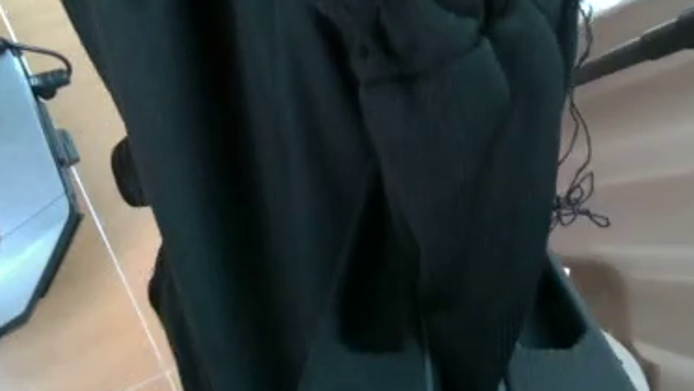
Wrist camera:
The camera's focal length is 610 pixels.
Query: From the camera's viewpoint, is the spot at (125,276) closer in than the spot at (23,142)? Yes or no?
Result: No.
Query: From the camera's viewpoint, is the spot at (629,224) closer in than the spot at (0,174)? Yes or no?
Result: No.
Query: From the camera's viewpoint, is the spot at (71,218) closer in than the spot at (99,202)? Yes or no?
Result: Yes.
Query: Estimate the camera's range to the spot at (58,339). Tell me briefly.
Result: About 1034 mm.
